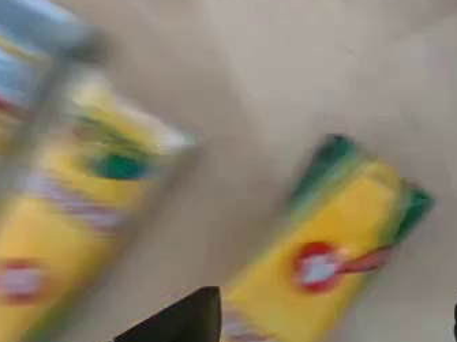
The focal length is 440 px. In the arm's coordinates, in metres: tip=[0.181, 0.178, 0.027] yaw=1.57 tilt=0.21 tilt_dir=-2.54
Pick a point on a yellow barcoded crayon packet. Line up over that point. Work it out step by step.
Yellow barcoded crayon packet: at (355, 207)
Going straight down, the gripper lands at: (337, 283)
Error right in the picture ≈ 0.004 m
Error up in the picture ≈ 0.022 m
Picture right, in the arm's axes = (cos(yaw), sin(yaw)) = (cos(1.57), sin(1.57)) = (0.001, 1.000)
Picture up, in the arm's axes = (-sin(yaw), cos(yaw)) = (-1.000, 0.001)
Move = error right × picture right + error up × picture up = 0.004 × (0.001, 1.000) + 0.022 × (-1.000, 0.001) = (-0.022, 0.004) m
Target = tip + move = (0.181, 0.178) + (-0.022, 0.004) = (0.159, 0.182) m
Distance to move = √((-0.022)² + 0.004²) = 0.022 m
Lined up before the move (within 0.02 m)? 0.022 ≥ 0.02, so no
